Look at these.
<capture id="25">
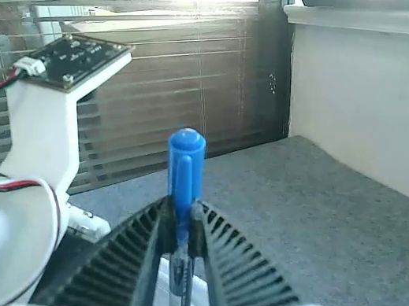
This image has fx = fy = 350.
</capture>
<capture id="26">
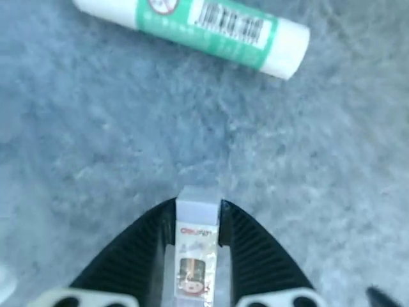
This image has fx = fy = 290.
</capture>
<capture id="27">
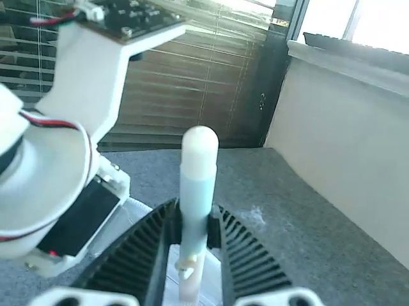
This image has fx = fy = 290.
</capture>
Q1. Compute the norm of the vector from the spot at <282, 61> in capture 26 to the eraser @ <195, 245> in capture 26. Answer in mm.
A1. 79

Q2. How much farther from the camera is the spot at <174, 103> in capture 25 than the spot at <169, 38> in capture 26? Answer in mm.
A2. 570

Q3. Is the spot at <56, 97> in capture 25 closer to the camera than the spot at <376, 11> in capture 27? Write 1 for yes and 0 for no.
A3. 1

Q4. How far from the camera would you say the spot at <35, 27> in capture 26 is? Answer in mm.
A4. 116

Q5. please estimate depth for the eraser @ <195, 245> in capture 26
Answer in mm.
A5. 118

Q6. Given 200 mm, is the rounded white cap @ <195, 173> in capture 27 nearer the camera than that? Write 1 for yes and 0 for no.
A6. 1

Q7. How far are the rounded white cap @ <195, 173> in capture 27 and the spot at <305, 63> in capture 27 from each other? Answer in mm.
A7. 596

